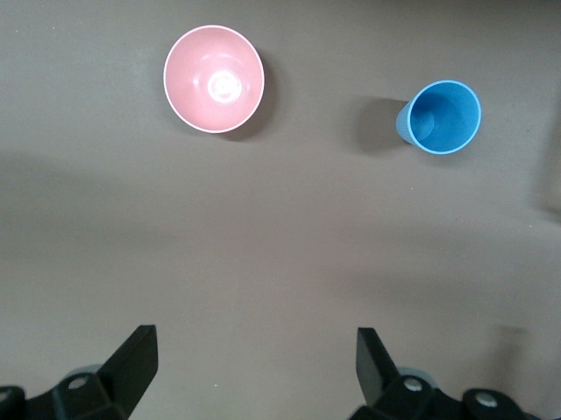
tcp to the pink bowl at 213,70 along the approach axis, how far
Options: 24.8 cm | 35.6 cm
35.6 cm

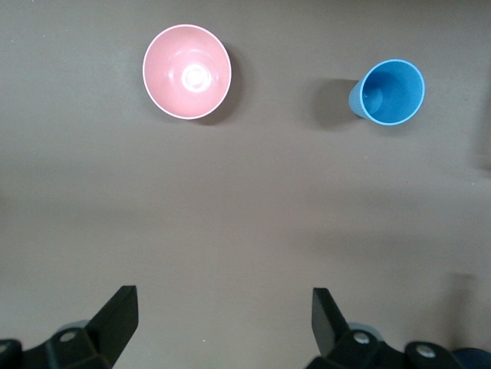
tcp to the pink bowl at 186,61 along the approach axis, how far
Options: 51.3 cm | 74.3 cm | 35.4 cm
35.4 cm

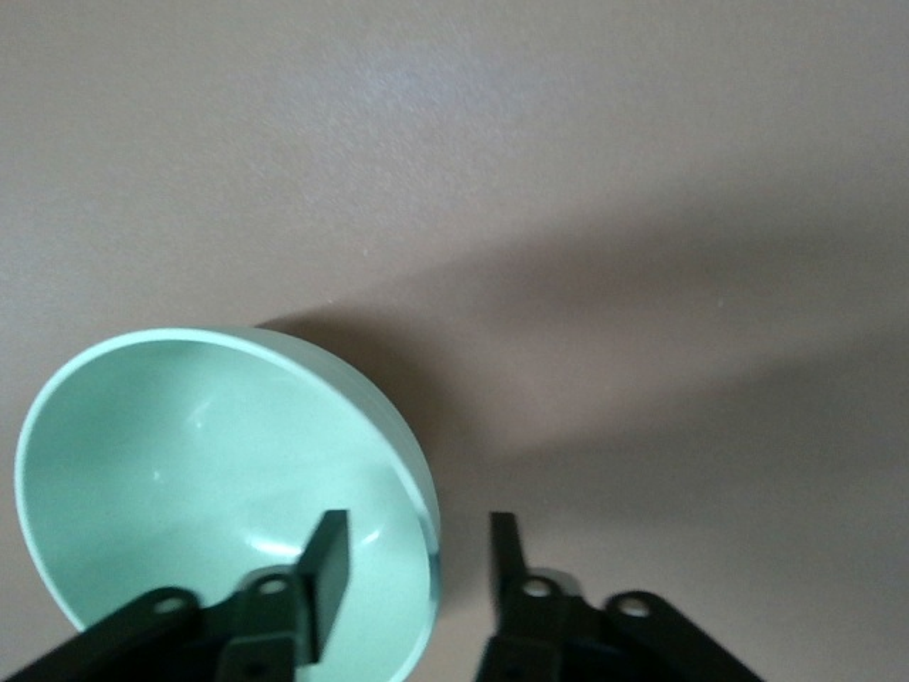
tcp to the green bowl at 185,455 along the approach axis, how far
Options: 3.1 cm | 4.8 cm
4.8 cm

